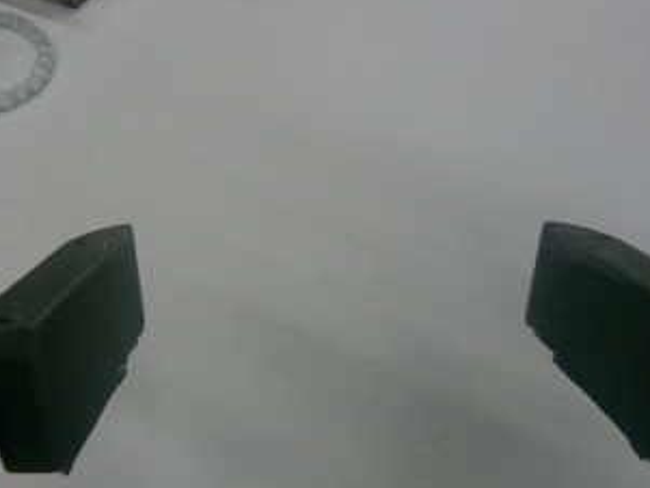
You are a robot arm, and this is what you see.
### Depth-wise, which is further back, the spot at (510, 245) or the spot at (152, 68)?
The spot at (152, 68)

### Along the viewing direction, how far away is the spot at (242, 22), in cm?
20.2cm

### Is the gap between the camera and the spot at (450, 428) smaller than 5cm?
No

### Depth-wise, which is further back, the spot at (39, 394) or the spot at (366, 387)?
The spot at (366, 387)

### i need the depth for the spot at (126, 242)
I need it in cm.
8.9cm

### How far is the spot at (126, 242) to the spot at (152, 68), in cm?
12.6cm

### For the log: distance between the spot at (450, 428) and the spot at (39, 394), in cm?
9.7cm

